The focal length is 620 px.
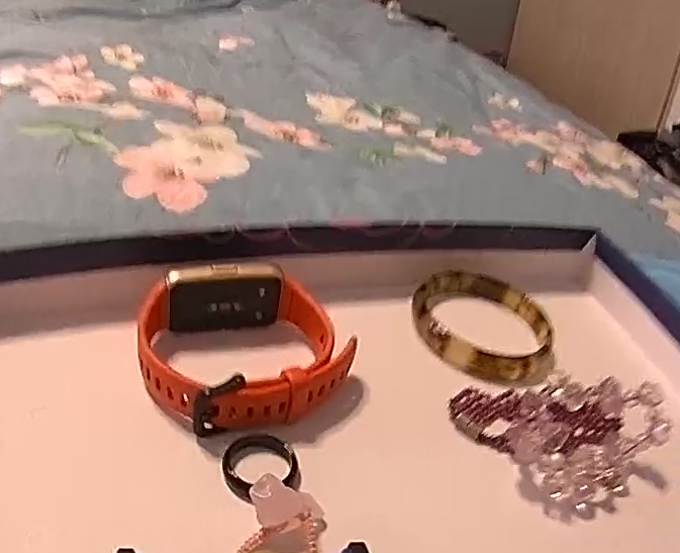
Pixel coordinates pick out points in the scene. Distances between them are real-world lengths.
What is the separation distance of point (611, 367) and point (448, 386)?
0.295 feet

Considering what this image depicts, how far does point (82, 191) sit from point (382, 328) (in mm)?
264

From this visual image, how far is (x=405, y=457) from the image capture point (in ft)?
0.63

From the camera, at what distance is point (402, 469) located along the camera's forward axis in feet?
0.61

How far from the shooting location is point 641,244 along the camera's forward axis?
23.83 inches

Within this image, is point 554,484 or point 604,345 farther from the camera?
point 604,345

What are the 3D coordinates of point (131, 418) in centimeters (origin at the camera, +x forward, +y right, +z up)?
(18.4, -6.5, -4.4)

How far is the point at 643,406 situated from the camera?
0.776 feet

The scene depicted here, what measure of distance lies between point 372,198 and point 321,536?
36.7 centimetres

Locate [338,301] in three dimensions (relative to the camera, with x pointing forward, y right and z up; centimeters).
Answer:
(25.4, 0.0, -1.0)

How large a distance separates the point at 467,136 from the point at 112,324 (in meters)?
0.65

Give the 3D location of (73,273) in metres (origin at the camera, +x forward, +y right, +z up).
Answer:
(0.212, -0.096, 0.004)

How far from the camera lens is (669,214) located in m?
0.72

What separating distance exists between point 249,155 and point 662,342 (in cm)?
36.1

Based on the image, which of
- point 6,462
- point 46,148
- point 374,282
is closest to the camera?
point 6,462

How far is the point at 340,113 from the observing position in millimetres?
799

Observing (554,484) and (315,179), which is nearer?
(554,484)

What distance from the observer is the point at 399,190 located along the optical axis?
535mm

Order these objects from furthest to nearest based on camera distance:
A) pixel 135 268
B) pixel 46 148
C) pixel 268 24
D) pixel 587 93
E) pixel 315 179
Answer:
pixel 587 93 > pixel 268 24 > pixel 315 179 > pixel 46 148 > pixel 135 268

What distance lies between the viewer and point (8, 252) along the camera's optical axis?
0.20 meters

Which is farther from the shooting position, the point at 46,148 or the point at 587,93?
the point at 587,93

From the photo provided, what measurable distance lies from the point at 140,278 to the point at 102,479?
0.275 ft

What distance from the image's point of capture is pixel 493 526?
17.5cm
